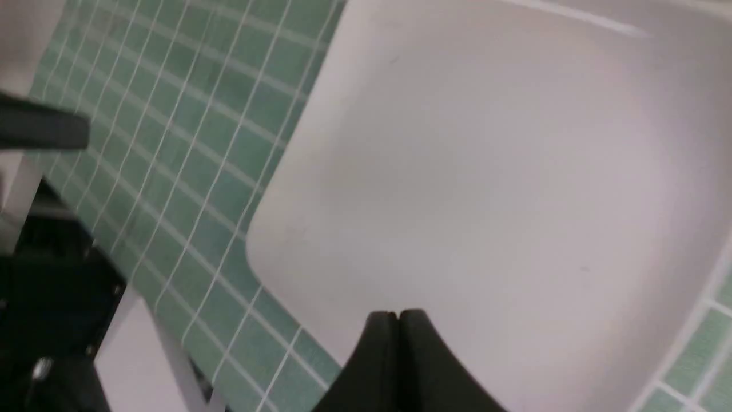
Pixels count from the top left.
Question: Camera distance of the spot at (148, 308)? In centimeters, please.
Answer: 46.4cm

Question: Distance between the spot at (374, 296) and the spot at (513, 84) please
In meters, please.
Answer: 0.146m

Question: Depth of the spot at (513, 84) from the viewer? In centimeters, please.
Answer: 28.2cm

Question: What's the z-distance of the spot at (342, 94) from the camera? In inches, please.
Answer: 13.9in

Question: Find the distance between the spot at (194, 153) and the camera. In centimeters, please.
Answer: 46.7cm

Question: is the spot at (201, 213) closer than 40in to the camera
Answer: Yep

